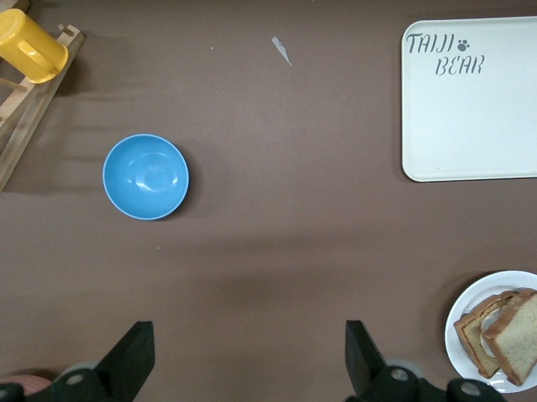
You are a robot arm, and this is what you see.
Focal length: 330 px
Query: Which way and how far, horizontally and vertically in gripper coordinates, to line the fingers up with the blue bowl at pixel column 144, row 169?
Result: Left 201 mm; up 88 mm.
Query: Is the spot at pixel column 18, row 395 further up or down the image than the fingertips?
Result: Down.
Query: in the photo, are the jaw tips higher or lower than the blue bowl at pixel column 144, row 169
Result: Lower.
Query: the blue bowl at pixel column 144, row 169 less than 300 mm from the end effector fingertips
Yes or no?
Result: No.
